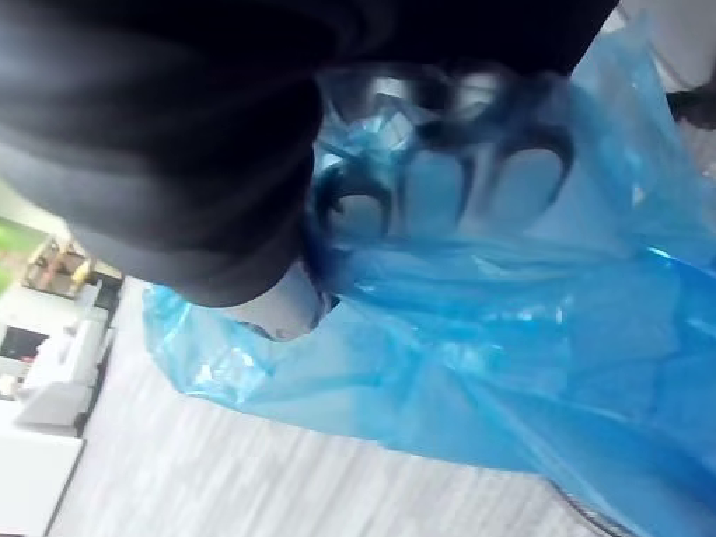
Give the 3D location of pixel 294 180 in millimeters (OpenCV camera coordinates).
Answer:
(-9, -13, 63)

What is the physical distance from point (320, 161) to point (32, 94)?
0.228 ft

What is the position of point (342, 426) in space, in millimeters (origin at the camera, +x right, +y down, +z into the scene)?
(-5, 51, 137)

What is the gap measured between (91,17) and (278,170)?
26 mm

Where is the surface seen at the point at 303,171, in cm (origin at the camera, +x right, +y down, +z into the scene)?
(-0.8, -1.4, 6.4)

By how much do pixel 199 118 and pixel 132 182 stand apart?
0.034 ft

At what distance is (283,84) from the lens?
0.05 meters

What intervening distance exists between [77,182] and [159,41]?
0.02 meters

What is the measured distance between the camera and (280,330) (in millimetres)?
101

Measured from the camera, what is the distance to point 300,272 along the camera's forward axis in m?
0.09

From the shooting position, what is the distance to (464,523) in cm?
79.3

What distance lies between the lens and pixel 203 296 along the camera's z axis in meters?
0.07

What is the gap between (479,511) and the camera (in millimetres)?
779

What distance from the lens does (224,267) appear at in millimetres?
69

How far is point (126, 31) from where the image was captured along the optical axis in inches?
1.48

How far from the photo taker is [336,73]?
0.331 feet
